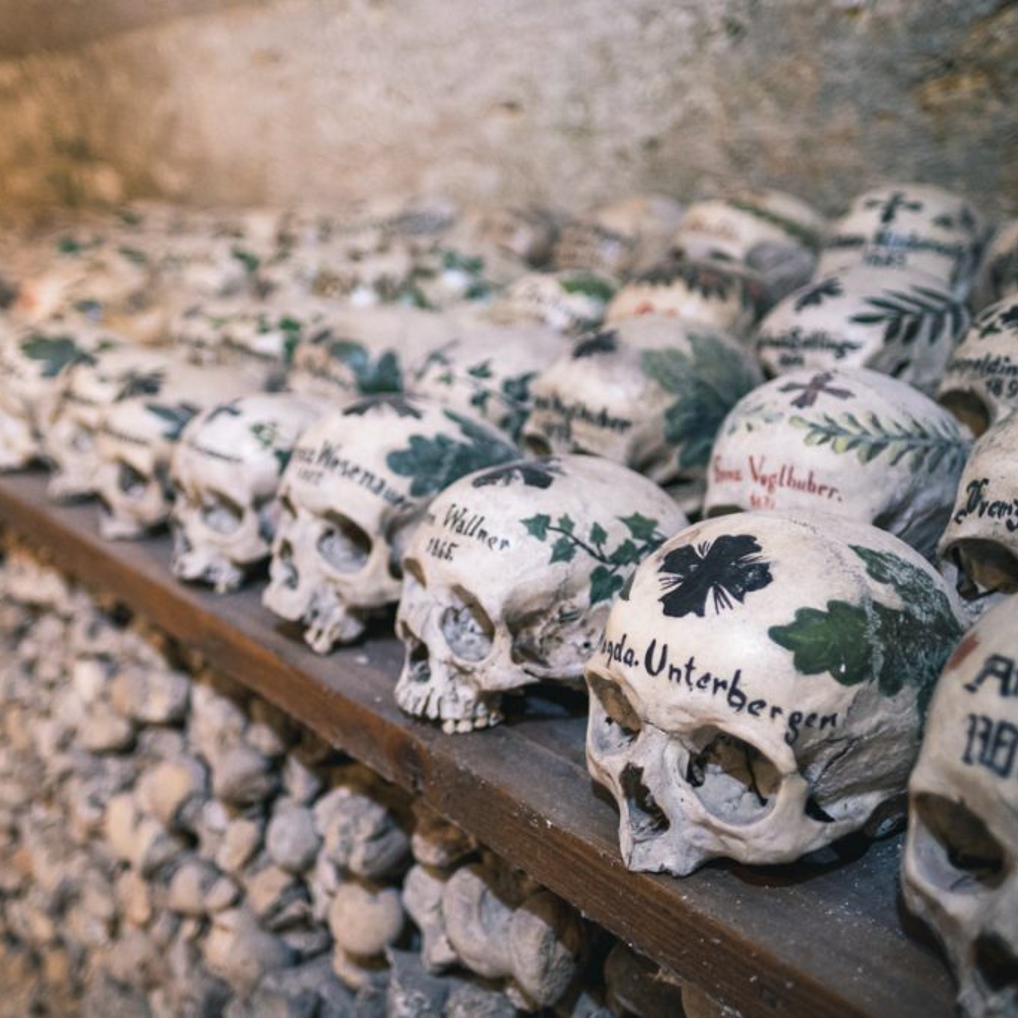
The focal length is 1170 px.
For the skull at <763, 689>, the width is fifteen centimetres.
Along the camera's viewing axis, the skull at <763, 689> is forty-six centimetres out.
